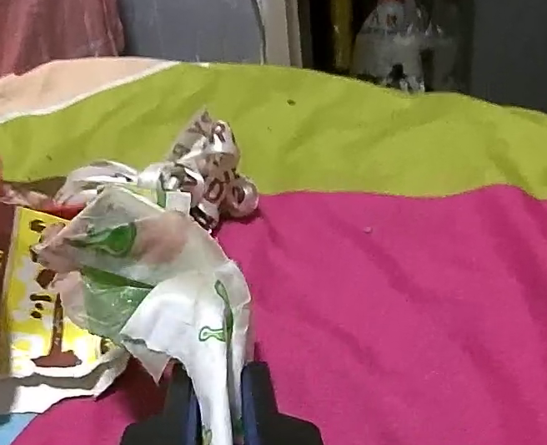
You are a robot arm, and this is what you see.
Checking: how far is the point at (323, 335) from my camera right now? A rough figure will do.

0.16 m.

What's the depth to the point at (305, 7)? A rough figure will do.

0.80 m.

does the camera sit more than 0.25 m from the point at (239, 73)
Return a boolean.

True

